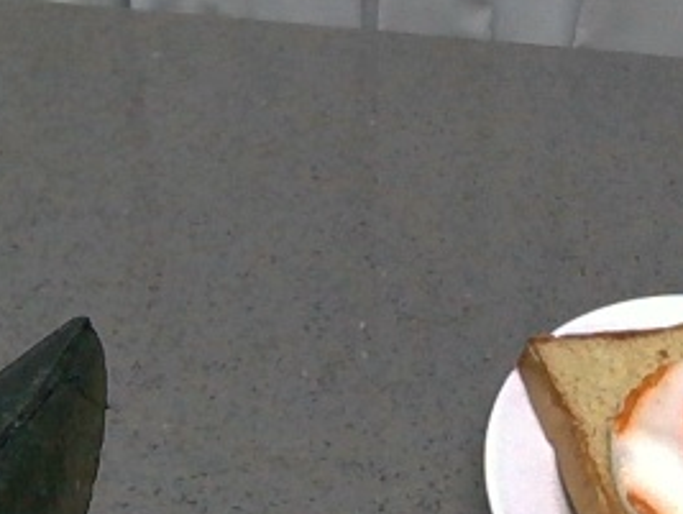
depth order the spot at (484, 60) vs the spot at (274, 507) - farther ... The spot at (484, 60).
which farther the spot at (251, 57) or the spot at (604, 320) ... The spot at (251, 57).
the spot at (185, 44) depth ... 73 centimetres.
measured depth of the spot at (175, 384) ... 46 centimetres.
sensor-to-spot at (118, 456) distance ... 43 centimetres.
